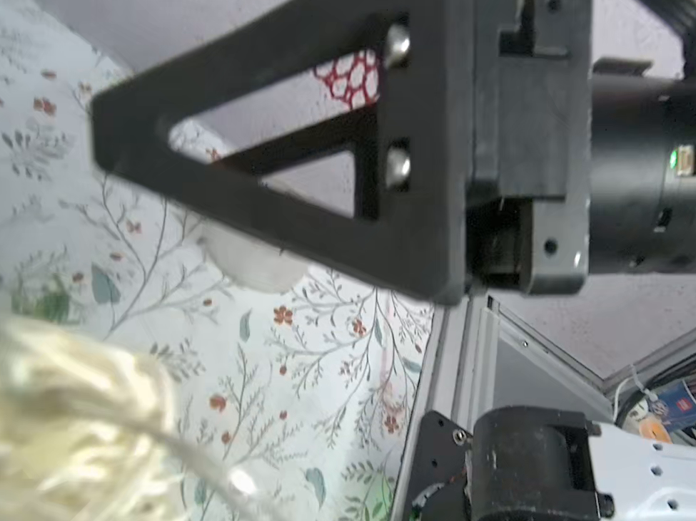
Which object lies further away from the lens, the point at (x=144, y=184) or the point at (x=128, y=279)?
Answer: the point at (x=128, y=279)
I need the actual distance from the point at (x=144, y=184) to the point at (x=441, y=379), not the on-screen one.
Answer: around 399mm
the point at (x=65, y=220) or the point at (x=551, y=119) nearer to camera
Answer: the point at (x=551, y=119)
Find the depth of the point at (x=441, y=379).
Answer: around 464mm
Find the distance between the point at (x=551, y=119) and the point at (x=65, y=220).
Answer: around 366mm
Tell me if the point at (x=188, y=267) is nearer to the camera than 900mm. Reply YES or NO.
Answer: YES
